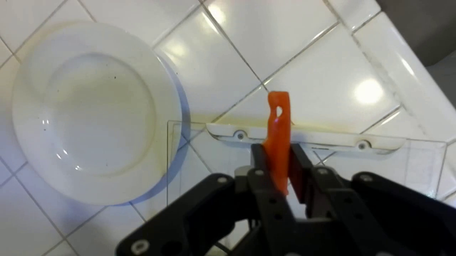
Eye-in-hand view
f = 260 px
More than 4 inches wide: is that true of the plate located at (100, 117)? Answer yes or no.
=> yes
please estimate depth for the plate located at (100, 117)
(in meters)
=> approx. 0.32 meters
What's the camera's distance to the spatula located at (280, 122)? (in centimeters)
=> approx. 16 centimeters
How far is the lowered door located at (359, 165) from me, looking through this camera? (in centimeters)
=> approx. 29 centimeters
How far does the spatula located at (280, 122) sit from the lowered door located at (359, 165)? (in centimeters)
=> approx. 18 centimeters
